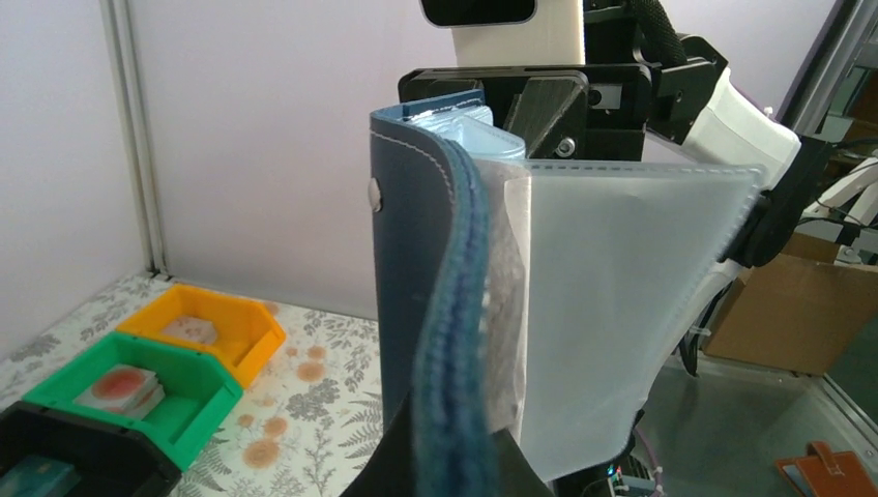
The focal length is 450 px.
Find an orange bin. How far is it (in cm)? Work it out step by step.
Position in the image: (251, 337)
Endpoints: (154, 301), (272, 354)
Apparent span = sqrt((272 - 154)**2 + (354 - 301)**2) = 129 px
Real span ~ 18.6 cm
Distance = focal length * real span / apparent span = 450 * 18.6 / 129 = 64.9 cm
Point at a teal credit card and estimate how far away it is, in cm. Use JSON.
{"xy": [40, 471], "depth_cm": 46.4}
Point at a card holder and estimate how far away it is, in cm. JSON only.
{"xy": [827, 473], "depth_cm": 59.8}
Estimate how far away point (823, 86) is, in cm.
61.7
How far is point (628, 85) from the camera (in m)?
0.164
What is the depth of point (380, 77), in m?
0.683
